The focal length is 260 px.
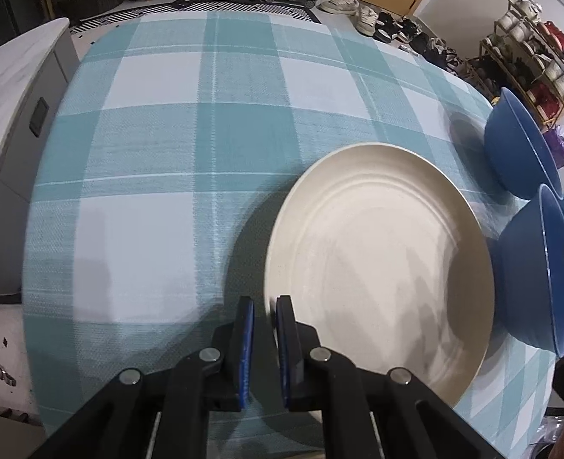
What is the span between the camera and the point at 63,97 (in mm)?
140

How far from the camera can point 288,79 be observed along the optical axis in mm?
200

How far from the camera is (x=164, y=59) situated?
17.5 cm

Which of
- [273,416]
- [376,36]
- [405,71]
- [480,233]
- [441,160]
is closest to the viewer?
[273,416]

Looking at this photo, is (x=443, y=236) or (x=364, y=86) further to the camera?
(x=364, y=86)

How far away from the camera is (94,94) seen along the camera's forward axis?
0.147 metres

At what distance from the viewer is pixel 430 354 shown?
15.2 centimetres

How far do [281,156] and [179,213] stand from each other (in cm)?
7.7

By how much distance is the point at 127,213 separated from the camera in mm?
132

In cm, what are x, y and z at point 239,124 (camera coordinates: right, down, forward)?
(-2.9, -7.4, 17.1)

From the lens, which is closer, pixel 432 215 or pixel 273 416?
pixel 273 416

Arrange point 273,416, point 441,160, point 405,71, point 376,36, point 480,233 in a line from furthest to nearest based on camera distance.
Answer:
point 376,36, point 405,71, point 441,160, point 480,233, point 273,416

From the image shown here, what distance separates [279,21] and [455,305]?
33.9 centimetres

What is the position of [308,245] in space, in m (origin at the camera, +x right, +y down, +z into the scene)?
(0.015, 0.009, 0.148)

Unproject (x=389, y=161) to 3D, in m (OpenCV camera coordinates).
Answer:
(0.077, -0.048, 0.171)

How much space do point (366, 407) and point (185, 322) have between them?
0.101 m

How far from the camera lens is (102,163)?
0.135 metres

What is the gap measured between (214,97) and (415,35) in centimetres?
191.2

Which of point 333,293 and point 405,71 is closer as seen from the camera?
point 333,293

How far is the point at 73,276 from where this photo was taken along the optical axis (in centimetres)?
11.1

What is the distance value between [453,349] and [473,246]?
0.282 ft

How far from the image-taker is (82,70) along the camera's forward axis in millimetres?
151

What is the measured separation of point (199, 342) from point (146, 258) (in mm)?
54
